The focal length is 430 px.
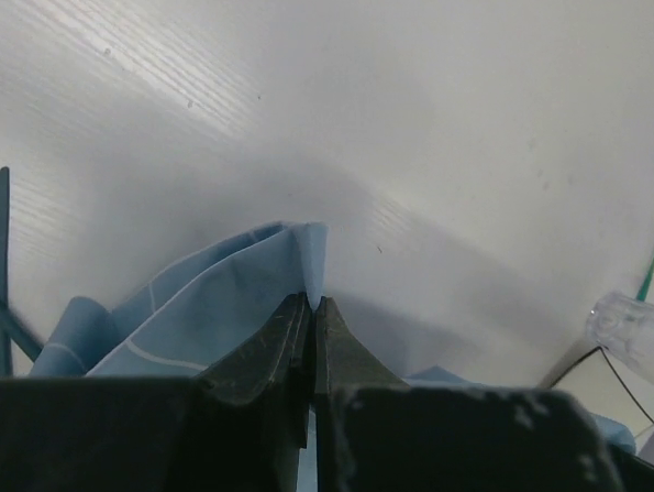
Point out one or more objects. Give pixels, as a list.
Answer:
- clear cup [636,334]

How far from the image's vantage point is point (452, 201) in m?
0.37

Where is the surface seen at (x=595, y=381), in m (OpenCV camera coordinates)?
(0.331, 0.167, 0.522)

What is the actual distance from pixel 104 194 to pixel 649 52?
0.48m

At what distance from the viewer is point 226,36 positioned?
0.27m

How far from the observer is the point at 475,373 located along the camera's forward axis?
0.44 metres

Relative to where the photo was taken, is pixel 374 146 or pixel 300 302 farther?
pixel 374 146

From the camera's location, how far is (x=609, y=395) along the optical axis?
1.785ft

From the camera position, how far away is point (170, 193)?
281 mm

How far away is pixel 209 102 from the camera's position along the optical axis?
0.28 m

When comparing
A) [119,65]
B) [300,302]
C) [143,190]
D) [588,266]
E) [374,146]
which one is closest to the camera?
[300,302]

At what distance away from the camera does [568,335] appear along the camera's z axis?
482mm

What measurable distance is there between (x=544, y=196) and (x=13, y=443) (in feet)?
1.46

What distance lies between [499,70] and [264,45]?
194mm

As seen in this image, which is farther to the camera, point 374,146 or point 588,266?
point 588,266

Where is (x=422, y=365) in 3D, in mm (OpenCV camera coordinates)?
(92, 115, 410)

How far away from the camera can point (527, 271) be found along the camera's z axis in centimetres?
42.6

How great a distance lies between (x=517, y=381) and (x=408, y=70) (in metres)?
0.35
